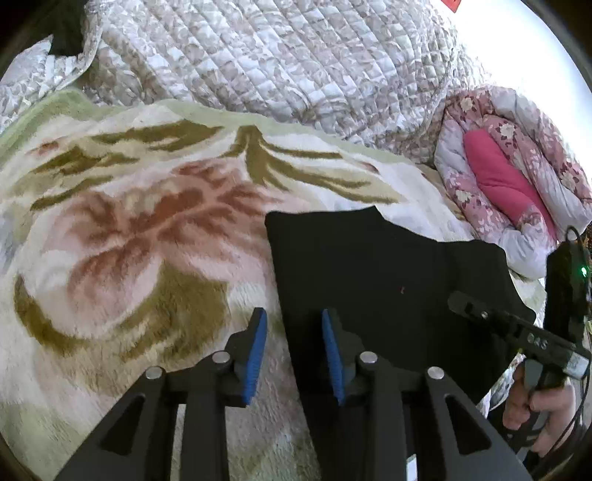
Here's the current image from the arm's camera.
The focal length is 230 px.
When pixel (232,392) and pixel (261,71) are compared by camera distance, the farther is pixel (261,71).
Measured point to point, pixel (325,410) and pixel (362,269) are 11 centimeters apart.
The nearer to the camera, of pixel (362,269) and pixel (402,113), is pixel (362,269).
